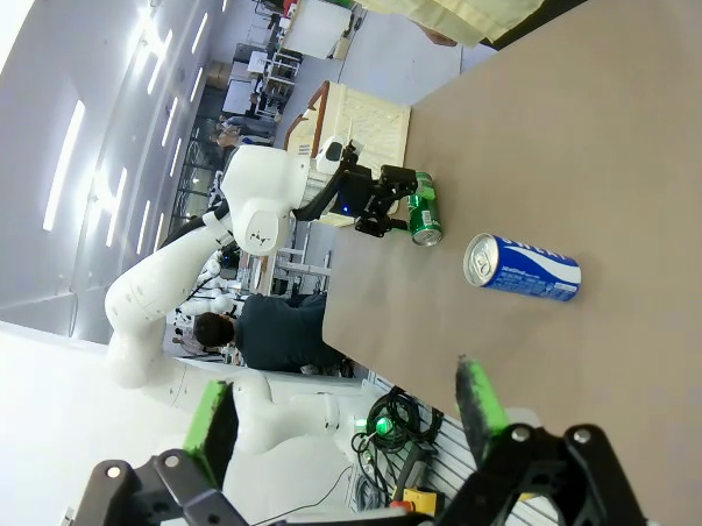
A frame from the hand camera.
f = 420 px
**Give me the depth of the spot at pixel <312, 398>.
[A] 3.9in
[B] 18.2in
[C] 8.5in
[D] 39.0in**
D

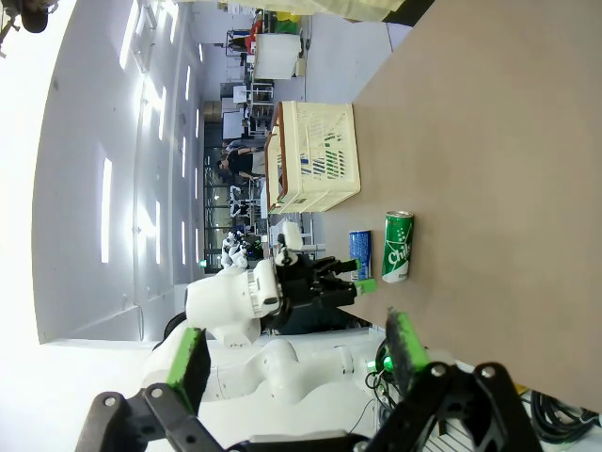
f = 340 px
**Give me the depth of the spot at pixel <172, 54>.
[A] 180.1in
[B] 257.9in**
A

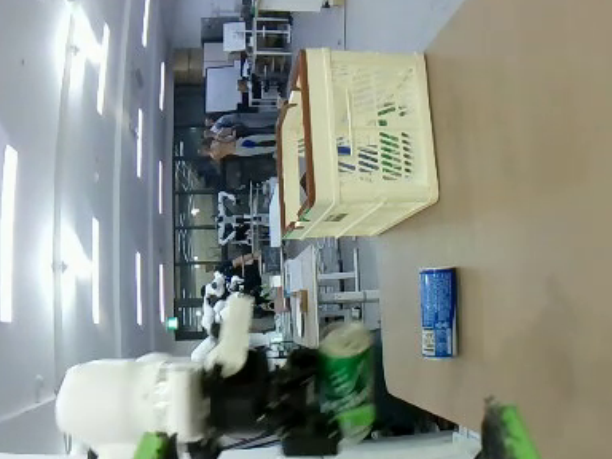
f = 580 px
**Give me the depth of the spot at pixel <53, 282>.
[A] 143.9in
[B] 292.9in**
A

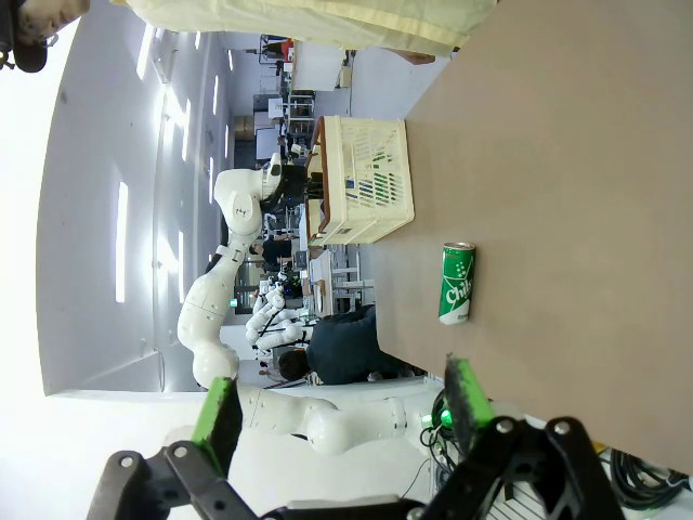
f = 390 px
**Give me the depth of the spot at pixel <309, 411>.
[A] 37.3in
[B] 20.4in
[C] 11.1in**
A

